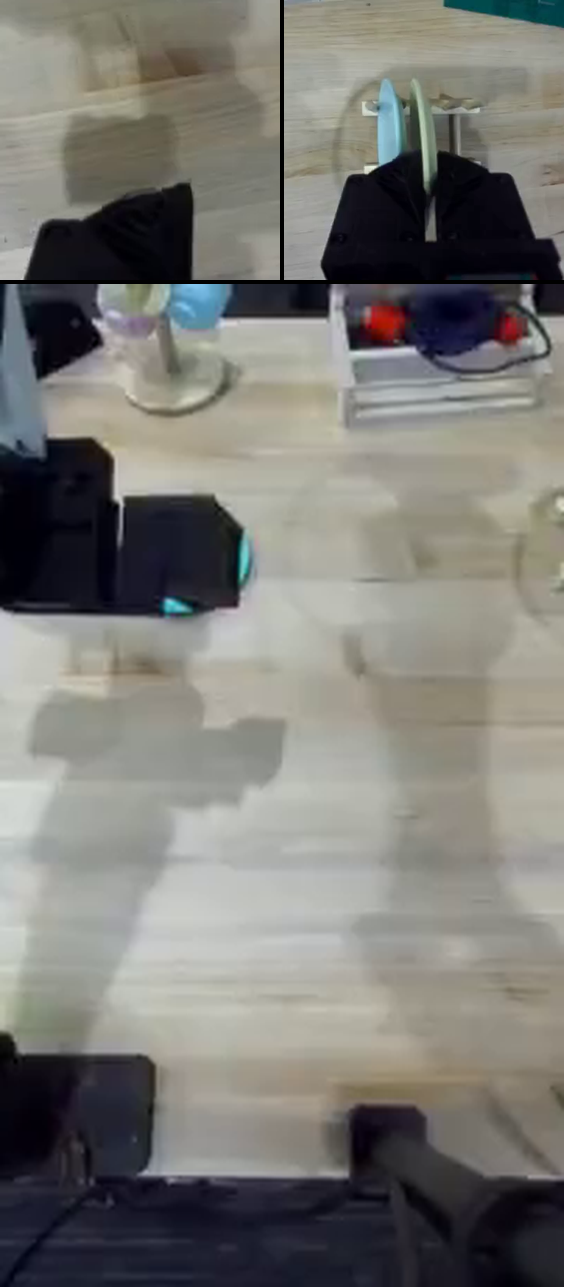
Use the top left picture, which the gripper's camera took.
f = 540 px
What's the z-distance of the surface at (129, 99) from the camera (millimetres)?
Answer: 348 mm
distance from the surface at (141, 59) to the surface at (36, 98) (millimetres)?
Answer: 69 mm
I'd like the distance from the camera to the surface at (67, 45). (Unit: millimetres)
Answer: 340 mm
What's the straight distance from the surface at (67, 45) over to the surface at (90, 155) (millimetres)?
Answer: 69 mm
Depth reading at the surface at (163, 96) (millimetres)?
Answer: 349 mm
